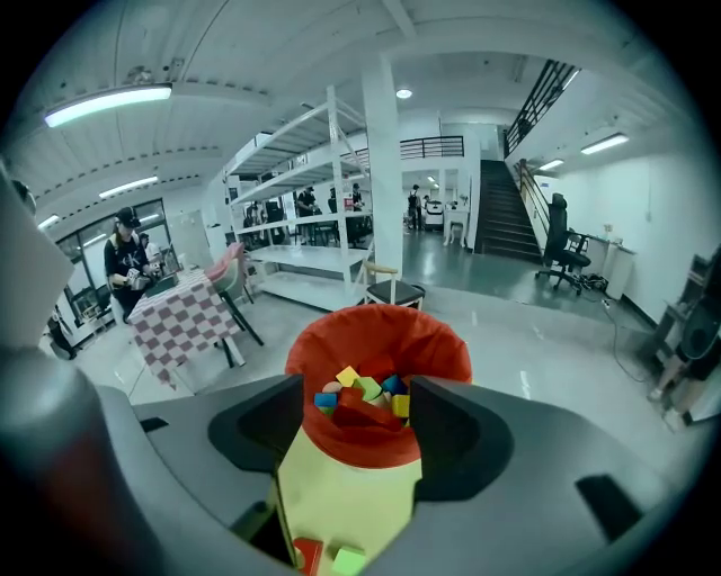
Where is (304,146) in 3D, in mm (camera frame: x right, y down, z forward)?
(-557, -1530, 1435)

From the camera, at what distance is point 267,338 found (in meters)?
1.51

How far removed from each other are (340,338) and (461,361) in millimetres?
152

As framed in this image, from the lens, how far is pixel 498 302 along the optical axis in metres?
1.28

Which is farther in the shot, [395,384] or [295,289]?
[295,289]

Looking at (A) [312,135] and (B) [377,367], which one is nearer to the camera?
(B) [377,367]

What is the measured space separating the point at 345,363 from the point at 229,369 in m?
1.48

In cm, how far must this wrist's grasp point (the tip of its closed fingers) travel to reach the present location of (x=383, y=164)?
163.1

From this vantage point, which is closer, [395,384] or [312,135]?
[395,384]

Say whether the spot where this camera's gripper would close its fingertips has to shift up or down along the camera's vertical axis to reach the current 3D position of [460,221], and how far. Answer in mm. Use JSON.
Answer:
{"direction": "up", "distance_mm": 1441}

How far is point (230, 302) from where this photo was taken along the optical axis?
1083 mm

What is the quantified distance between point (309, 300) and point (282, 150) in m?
1.66

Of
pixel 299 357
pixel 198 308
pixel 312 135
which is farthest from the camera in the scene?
pixel 312 135

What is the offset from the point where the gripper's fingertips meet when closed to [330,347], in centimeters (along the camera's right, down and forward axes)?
(-2.9, 2.2, 11.5)

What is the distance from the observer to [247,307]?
205.3 centimetres

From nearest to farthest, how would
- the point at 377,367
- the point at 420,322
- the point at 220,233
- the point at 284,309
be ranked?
the point at 420,322
the point at 377,367
the point at 284,309
the point at 220,233

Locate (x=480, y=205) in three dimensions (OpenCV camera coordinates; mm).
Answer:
(2041, -1432, 2289)

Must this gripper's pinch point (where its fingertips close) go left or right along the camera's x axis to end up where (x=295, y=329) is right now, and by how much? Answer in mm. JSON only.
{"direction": "left", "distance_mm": 610}

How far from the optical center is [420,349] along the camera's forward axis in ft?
0.68

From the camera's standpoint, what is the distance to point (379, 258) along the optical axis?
1.65 metres

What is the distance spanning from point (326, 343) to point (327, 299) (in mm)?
1554

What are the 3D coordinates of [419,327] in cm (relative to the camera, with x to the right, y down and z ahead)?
(8.0, 4.8, 21.0)

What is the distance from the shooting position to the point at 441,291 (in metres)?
1.55

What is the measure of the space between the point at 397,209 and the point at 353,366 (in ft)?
4.88

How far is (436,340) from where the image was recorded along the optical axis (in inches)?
7.35

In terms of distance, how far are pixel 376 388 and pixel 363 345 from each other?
0.07 m

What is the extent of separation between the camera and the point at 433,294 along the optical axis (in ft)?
5.27
